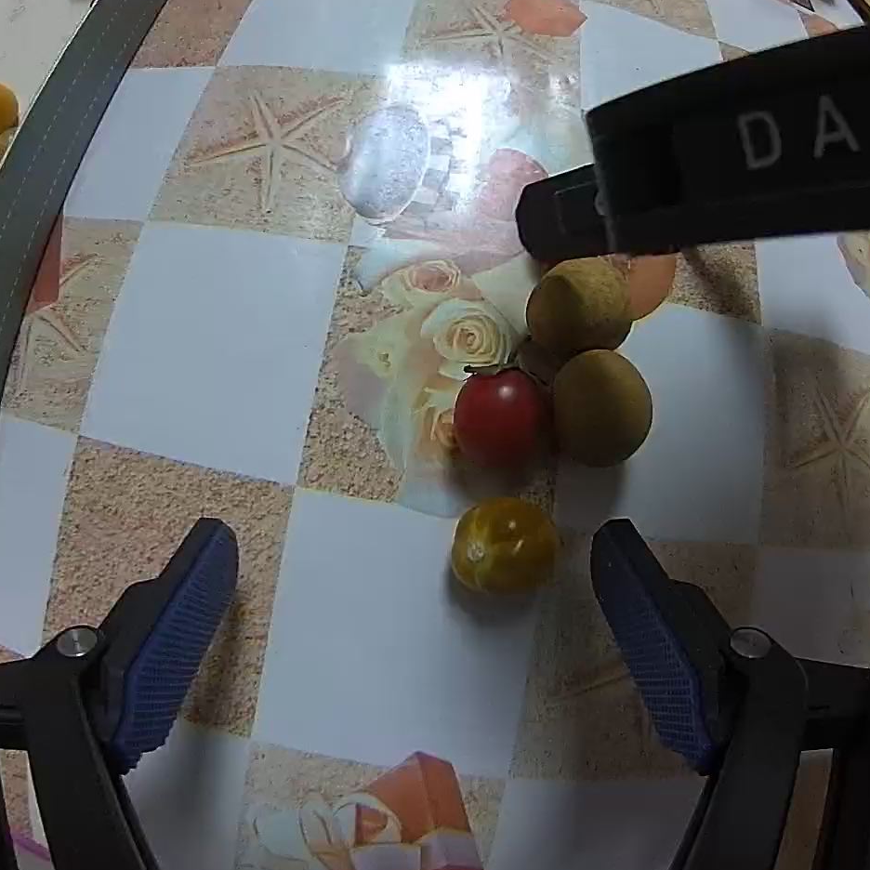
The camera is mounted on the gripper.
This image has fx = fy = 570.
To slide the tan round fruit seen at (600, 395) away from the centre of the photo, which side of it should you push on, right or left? left
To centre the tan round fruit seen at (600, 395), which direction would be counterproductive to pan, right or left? left
